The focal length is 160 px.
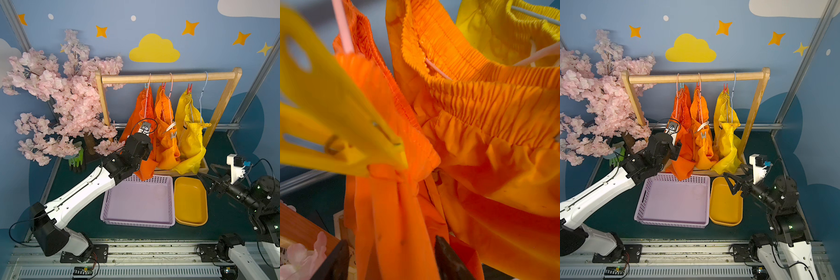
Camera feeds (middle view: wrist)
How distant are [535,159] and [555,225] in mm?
77

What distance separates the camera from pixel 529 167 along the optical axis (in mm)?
133

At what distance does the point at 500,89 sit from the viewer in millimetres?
140

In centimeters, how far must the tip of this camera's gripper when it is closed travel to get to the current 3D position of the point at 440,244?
2.9

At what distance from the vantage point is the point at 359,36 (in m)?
0.137

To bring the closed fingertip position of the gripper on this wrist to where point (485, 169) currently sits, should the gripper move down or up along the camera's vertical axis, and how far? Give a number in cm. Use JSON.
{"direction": "up", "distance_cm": 2.9}

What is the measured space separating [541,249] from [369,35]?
0.246 m

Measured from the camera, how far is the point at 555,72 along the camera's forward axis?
132 mm

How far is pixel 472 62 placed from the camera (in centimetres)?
19.9

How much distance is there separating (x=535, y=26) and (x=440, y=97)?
0.494ft

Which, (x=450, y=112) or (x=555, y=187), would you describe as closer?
(x=555, y=187)

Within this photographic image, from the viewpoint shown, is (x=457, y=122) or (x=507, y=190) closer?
(x=507, y=190)

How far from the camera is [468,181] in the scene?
0.629ft

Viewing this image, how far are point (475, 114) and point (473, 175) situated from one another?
0.215 ft

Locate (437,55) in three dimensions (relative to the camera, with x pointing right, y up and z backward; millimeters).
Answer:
(18, 94, -201)

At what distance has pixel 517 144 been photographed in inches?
5.50

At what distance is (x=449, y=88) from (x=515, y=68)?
0.186ft

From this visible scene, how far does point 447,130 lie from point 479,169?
50 millimetres

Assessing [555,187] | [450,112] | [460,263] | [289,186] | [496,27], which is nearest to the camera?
[460,263]

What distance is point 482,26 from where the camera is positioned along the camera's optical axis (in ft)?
0.921

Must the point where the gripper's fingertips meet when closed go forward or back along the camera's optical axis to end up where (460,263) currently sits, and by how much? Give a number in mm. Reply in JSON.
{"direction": "back", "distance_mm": 17}

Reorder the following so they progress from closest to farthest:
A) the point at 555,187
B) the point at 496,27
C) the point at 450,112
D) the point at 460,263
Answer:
the point at 460,263 < the point at 555,187 < the point at 450,112 < the point at 496,27

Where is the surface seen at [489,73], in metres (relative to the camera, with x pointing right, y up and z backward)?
(0.068, 0.063, -0.183)

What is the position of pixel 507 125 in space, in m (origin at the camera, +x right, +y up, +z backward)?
(0.068, 0.010, -0.142)

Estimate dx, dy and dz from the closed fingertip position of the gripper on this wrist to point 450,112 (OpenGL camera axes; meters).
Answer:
(0.046, 0.082, -0.078)

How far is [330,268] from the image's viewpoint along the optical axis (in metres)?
0.058
